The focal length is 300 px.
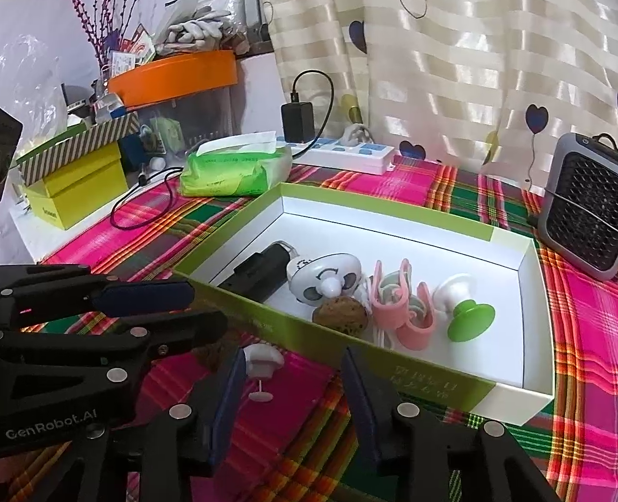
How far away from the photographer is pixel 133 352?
89 millimetres

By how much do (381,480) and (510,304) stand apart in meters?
0.160

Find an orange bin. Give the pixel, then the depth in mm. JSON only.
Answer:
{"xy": [177, 75], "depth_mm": 407}

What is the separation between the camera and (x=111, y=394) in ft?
0.213

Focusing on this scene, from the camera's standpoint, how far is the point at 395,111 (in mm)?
427

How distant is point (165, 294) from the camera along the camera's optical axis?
14.8 centimetres

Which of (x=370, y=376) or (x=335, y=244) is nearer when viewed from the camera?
(x=370, y=376)

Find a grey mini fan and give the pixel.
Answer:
[593,217]

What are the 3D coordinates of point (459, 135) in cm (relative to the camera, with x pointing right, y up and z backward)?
(23.7, 18.7, -40.0)

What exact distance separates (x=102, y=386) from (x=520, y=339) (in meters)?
0.230

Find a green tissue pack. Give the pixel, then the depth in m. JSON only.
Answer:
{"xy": [237, 171], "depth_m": 0.360}

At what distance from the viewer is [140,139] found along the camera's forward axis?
0.530 m

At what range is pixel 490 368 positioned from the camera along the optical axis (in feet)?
0.482

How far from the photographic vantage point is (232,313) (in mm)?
174

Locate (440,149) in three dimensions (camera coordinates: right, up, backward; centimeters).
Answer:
(21.6, 17.0, -43.4)

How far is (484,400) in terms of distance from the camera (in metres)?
0.115

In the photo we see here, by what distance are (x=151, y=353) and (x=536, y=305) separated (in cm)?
22.8

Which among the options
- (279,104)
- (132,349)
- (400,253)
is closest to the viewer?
(132,349)

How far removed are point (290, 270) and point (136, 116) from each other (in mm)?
425

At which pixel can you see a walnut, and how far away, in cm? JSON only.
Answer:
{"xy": [340, 317], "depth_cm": 15.6}

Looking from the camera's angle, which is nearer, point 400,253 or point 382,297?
point 382,297

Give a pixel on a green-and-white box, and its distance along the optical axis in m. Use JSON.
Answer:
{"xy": [388, 366], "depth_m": 0.134}

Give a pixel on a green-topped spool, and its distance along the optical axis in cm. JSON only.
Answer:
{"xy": [468, 316], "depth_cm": 15.2}
